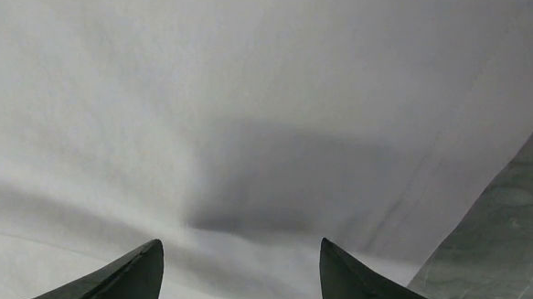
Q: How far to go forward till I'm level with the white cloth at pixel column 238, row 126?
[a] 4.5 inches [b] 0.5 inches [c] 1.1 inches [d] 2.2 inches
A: [c] 1.1 inches
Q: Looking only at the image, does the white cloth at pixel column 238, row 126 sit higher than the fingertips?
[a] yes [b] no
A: [a] yes
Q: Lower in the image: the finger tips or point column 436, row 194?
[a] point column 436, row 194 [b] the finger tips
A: [b] the finger tips
